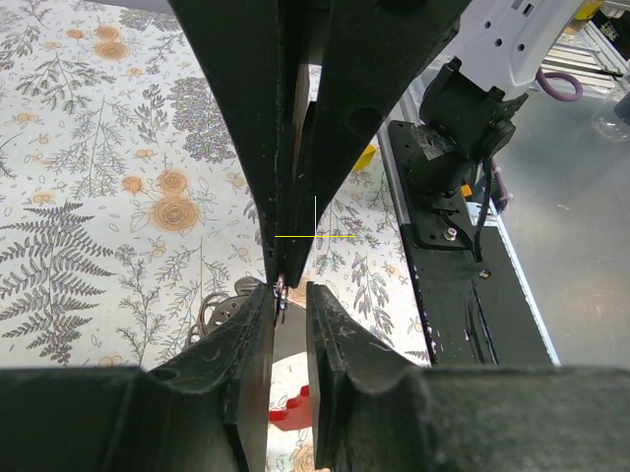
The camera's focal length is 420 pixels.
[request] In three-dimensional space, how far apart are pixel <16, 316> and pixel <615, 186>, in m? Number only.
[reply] 0.727
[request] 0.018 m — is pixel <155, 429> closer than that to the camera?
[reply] no
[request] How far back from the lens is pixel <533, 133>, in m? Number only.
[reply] 0.639
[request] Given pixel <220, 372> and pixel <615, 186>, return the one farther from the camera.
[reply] pixel <615, 186>
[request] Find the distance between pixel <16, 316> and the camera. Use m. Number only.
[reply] 0.315
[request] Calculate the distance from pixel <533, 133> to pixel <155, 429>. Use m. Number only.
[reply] 0.710
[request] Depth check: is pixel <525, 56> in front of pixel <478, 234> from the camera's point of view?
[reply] yes
